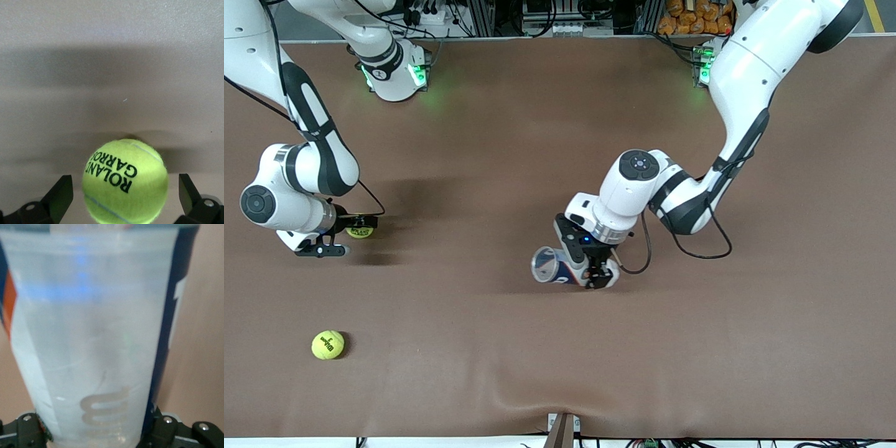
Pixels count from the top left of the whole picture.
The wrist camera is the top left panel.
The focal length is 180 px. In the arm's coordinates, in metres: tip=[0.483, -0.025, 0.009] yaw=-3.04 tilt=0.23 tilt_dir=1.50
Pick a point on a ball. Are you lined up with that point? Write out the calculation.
Ball: pixel (125, 186)
Where the gripper would land: (127, 167)
Error right in the picture ≈ 0.005 m
Error up in the picture ≈ 0.029 m (as if seen from straight overhead; perspective puts the point's pixel below the landing spot)
Picture right, in the arm's axes = (cos(yaw), sin(yaw)) = (cos(-3.04), sin(-3.04)) = (-0.995, -0.101)
Picture up, in the arm's axes = (-sin(yaw), cos(yaw)) = (0.101, -0.995)
Move = error right · picture right + error up · picture up = 0.005 · (-0.995, -0.101) + 0.029 · (0.101, -0.995) = (-0.002, -0.029) m
Goal = tip + move = (0.483, -0.025) + (-0.002, -0.029) = (0.481, -0.054) m
Distance to move = √((-0.002)² + (-0.029)²) = 0.029 m
Lined up (within 0.02 m)? 0.029 ≥ 0.02, so no
